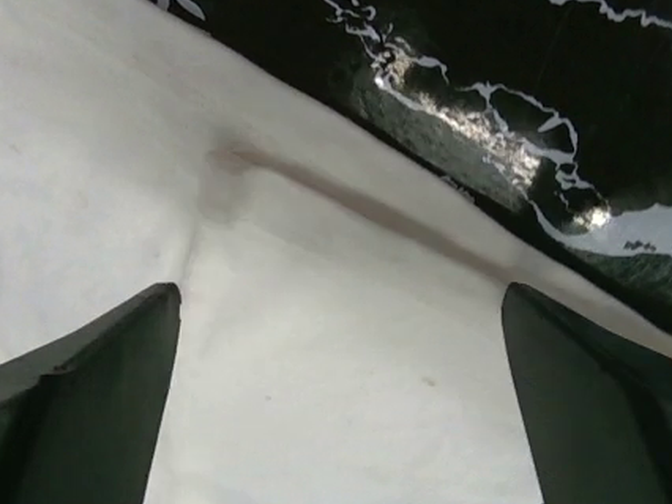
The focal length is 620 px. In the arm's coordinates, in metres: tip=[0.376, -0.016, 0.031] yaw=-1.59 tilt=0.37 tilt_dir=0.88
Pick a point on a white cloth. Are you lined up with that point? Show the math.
White cloth: at (54, 150)
Going straight down, the gripper lands at: (362, 247)
Gap right in the picture ≈ -0.089 m
Gap up in the picture ≈ 0.017 m
Picture right, in the arm's axes = (cos(yaw), sin(yaw)) = (cos(-1.59), sin(-1.59)) = (-0.019, -1.000)
Picture up, in the arm's axes = (-sin(yaw), cos(yaw)) = (1.000, -0.019)
Move = gap right × picture right + gap up × picture up = -0.089 × (-0.019, -1.000) + 0.017 × (1.000, -0.019) = (0.019, 0.089) m
New position = tip + move = (0.376, -0.016) + (0.019, 0.089) = (0.395, 0.073) m
Length of the move = √(0.019² + 0.089²) = 0.091 m
Lined up (within 0.02 m)? 0.091 ≥ 0.02, so no
